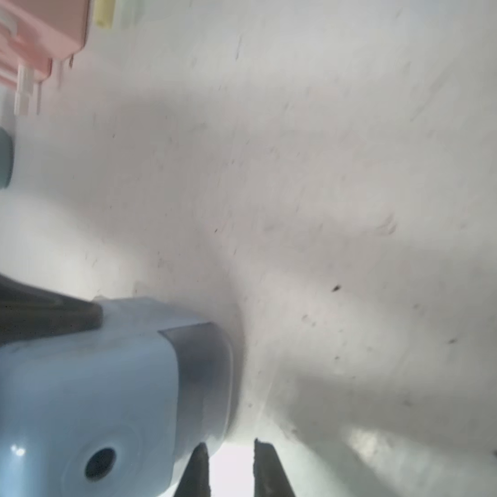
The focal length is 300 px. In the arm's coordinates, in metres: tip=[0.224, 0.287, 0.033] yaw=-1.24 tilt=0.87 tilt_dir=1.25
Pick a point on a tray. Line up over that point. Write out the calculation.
Tray: at (197, 374)
Going straight down, the gripper lands at: (267, 424)
Offset right in the image ≈ -0.014 m
Offset up in the image ≈ 0.018 m
Image right, in the arm's axes = (cos(yaw), sin(yaw)) = (cos(-1.24), sin(-1.24)) = (0.325, -0.946)
Image up, in the arm's axes = (-sin(yaw), cos(yaw)) = (0.946, 0.325)
Move = offset right · image right + offset up · image up = -0.014 · (0.325, -0.946) + 0.018 · (0.946, 0.325) = (0.012, 0.019) m
Goal = tip + move = (0.224, 0.287) + (0.012, 0.019) = (0.236, 0.306) m
Length of the move = √(0.012² + 0.019²) = 0.022 m
Lined up before the move (within 0.02 m)? 0.022 ≥ 0.02, so no
